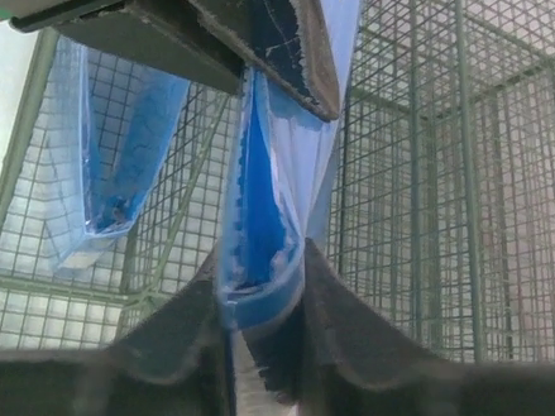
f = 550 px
the surface at (38,275) camera distance: 36.5 centimetres
the surface at (334,287) range from camera: 10.5 centimetres
farther of the surface at (213,163) and the surface at (520,276): the surface at (520,276)
the surface at (493,57) distance to camera: 50.4 centimetres
